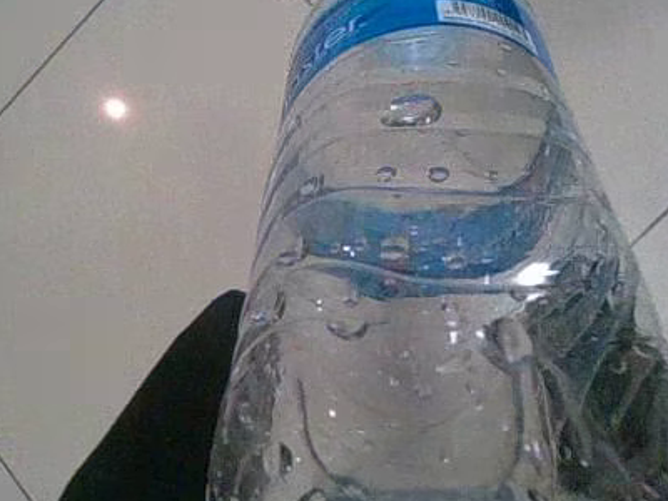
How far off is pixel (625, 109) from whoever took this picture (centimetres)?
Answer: 59.5
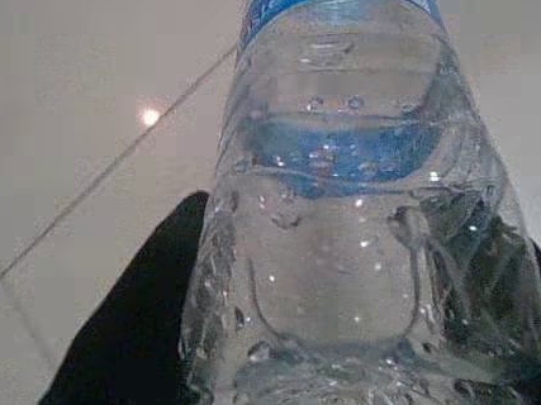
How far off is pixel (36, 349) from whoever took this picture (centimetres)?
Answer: 75.6
